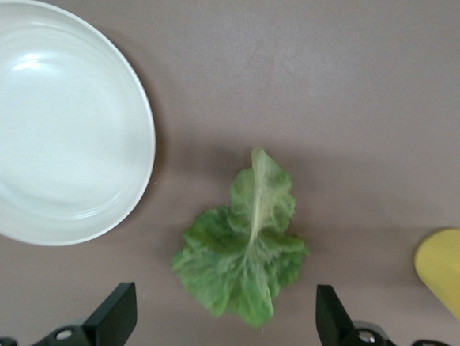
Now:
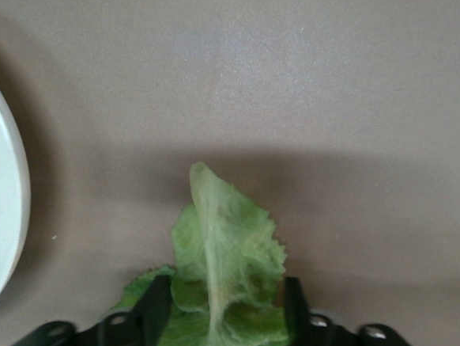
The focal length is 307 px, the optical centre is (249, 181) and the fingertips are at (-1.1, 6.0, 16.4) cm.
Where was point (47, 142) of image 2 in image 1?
[160, 124]
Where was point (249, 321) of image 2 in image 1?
[272, 239]
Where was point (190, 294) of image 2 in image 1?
[239, 221]
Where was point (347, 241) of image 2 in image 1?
[332, 199]
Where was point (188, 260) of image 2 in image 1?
[239, 201]
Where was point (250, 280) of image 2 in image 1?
[275, 216]
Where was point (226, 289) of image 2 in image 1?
[262, 219]
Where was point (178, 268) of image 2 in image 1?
[231, 206]
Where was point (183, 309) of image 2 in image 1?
[234, 229]
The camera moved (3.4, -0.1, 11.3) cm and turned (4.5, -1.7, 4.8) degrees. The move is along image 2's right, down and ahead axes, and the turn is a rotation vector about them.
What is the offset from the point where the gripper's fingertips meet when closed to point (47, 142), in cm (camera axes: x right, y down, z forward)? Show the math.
In image 1: (160, 124)
Lens distortion: small
With the camera's turn undone = (160, 124) rotated by (-4.5, 1.7, -4.8) degrees = (167, 156)
Shift in x = 167 − 47 = 120 px
Pixels from centre = 167 − 249 = -82 px
Depth = (focal length × move right − pixels from centre × move ahead) / shift = (307 × 3.4 − (-82) × 11.3) / 120 = (1043.8 − (-926.6)) / 120 = 1970.4 / 120 = 16.4 cm
Right of the camera = (x − centre x) × depth / focal length = (47 − 249) × 16.4 / 307 = -10.8 cm
Down from the camera = (y − centre y) × depth / focal length = (142 − 181) × 16.4 / 307 = -2.1 cm
From the fingertips = (right, down, depth) − fingertips = (-10.8, -2.1, 16.4) − (-1.1, 6.0, 16.4) = (-9.7, -8.1, 0.0) cm
Between the fingers? no
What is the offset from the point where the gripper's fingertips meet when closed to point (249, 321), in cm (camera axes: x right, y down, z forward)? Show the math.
In image 1: (272, 239)
Lens distortion: small
With the camera's turn undone = (272, 239) rotated by (-4.5, 1.7, -4.8) degrees = (288, 262)
Shift in y = 262 − 321 = -59 px
Pixels from centre = 262 − 181 = 81 px
Depth = (focal length × move down − pixels from centre × move ahead) / shift = (307 × (-0.1) − 81 × 11.3) / (-59) = (-30.7 − 915.3) / (-59) = -946 / (-59) = 16.0 cm
Right of the camera = (x − centre x) × depth / focal length = (249 − 249) × 16.0 / 307 = 0.0 cm
Down from the camera = (y − centre y) × depth / focal length = (321 − 181) × 16.0 / 307 = 7.3 cm
From the fingertips = (right, down, depth) − fingertips = (0.0, 7.3, 16.0) − (-1.1, 6.0, 16.4) = (1.1, 1.3, -0.4) cm
Between the fingers? maybe
